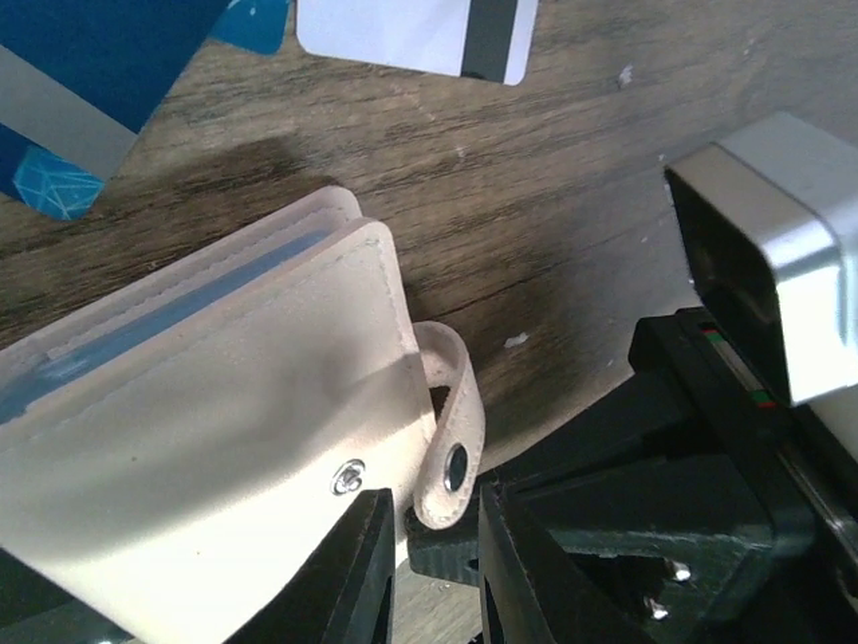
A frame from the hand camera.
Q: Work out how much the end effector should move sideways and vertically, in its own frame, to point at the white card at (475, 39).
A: 8 mm right; 80 mm up
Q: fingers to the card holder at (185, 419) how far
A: approx 47 mm
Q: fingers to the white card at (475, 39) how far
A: approx 94 mm
